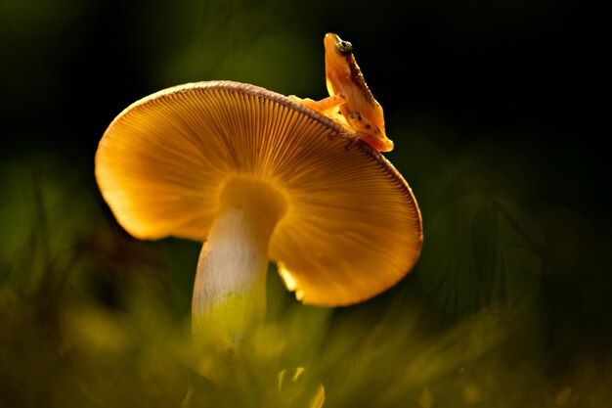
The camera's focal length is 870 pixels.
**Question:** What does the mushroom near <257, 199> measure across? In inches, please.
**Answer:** Around 3.2in

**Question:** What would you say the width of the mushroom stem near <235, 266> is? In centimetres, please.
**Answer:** Around 1.6cm

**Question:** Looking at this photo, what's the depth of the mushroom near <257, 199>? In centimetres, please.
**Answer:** Around 21.7cm

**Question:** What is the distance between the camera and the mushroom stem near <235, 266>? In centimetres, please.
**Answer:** Around 20.3cm

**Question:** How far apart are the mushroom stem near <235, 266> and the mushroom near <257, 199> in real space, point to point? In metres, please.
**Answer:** Around 0.021m

